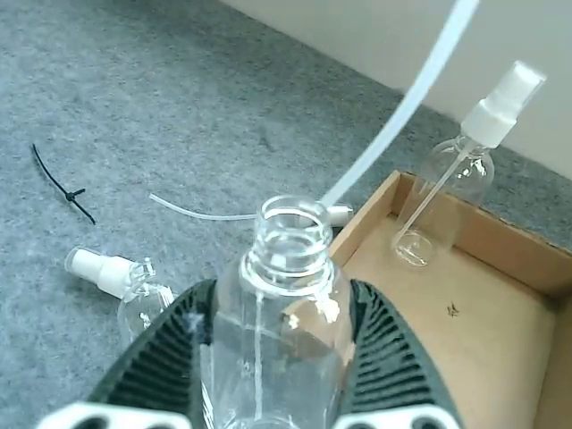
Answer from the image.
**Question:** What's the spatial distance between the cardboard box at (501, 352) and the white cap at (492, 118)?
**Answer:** 0.15 m

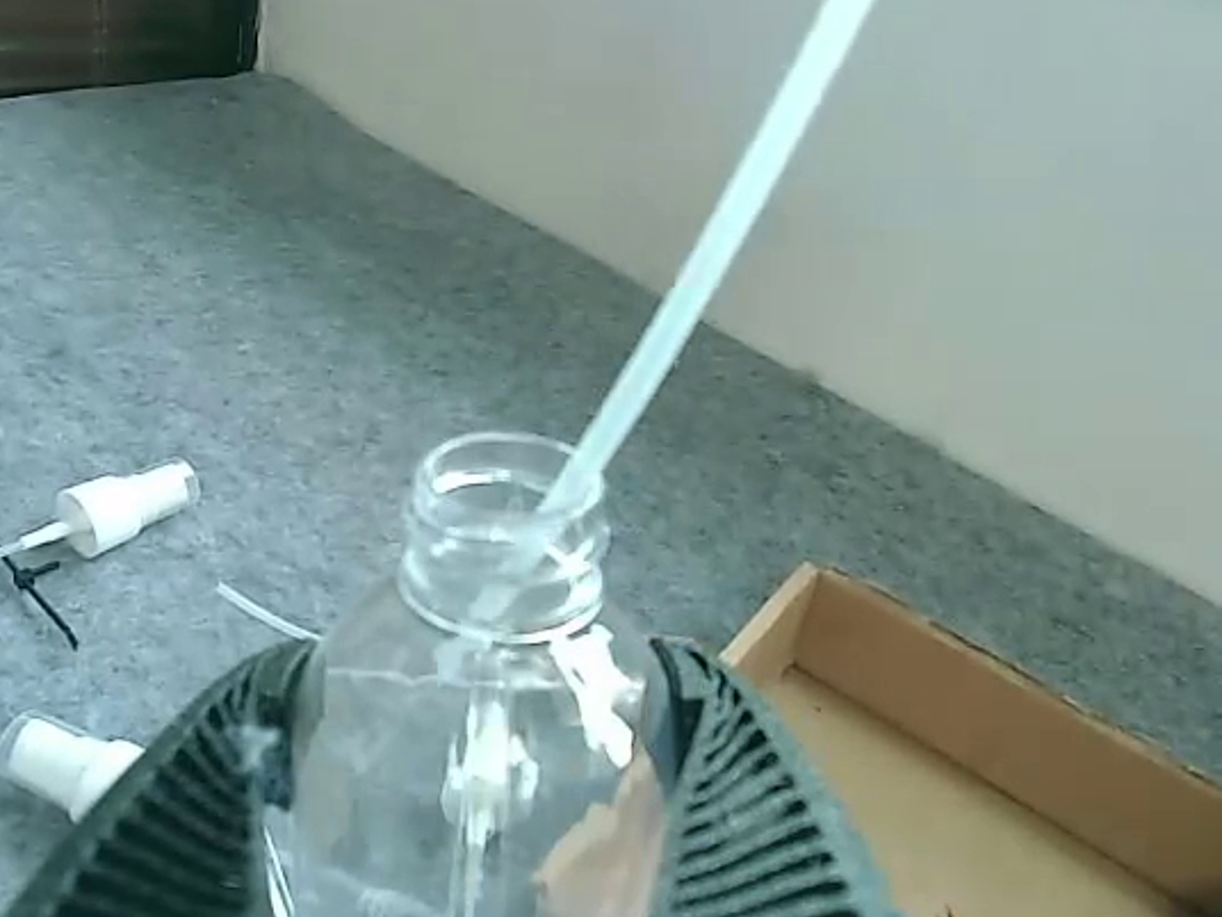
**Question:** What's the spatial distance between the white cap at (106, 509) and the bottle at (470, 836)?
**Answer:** 0.25 m

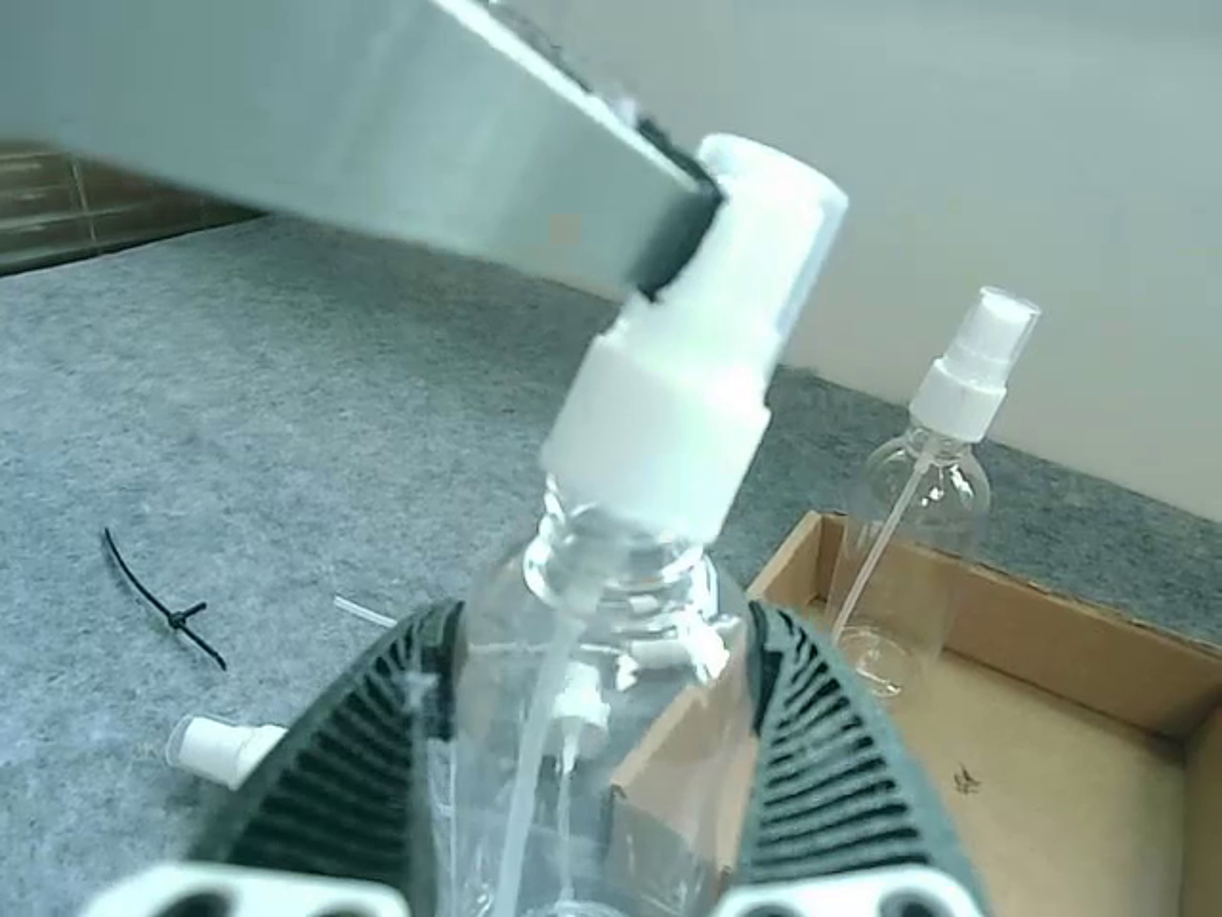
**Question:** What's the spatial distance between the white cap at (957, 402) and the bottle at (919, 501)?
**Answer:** 0.04 m

